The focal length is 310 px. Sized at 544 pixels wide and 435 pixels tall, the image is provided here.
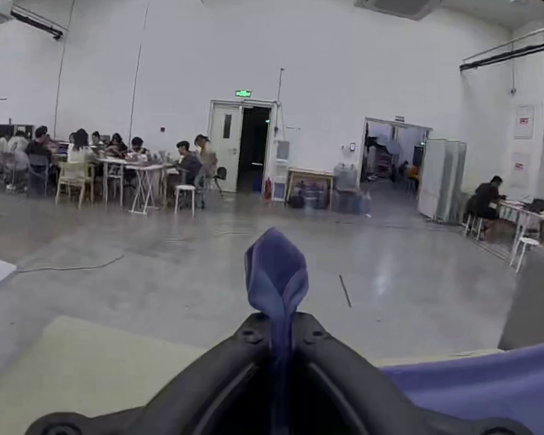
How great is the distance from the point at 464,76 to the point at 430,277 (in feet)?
20.027

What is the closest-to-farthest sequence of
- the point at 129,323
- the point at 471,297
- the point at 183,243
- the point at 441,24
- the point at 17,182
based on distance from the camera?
the point at 129,323 < the point at 471,297 < the point at 183,243 < the point at 17,182 < the point at 441,24

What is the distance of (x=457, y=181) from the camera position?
230.32 inches

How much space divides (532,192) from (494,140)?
1.808 m

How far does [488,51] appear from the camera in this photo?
18.458 feet

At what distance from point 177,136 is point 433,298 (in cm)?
626.8

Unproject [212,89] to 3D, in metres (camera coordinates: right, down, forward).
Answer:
(-1.394, -2.936, 6.608)

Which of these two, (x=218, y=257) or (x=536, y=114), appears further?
(x=536, y=114)

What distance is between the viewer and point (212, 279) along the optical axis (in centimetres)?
287.1

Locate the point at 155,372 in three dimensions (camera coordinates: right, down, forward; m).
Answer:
(-0.400, 0.542, 0.939)

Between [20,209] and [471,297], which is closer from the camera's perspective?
[471,297]

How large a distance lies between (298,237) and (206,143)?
2.533 metres

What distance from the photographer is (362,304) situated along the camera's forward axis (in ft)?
8.744

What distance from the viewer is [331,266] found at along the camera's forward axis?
353.3 centimetres

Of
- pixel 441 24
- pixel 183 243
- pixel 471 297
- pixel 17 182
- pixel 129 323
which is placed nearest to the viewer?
pixel 129 323

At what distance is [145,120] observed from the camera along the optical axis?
677.5 cm

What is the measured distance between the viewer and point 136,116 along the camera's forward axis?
6.755m

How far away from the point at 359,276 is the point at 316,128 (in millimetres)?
4401

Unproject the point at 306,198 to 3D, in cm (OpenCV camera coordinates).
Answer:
(72.1, -39.9, 641.4)

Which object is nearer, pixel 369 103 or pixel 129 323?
pixel 129 323

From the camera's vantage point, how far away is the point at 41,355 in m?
0.840

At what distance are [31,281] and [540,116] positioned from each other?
972.1 centimetres

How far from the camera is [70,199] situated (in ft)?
15.612
